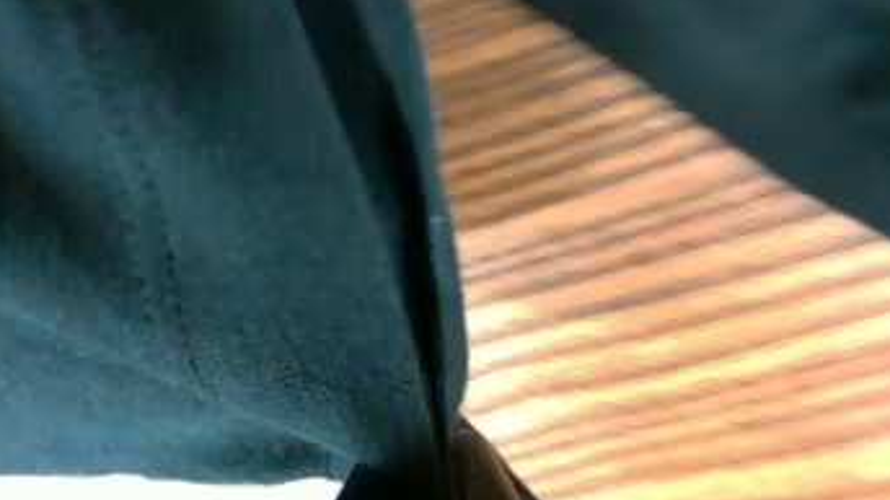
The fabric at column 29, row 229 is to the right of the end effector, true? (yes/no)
No.
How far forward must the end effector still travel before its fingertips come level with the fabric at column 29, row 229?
4.4 cm.
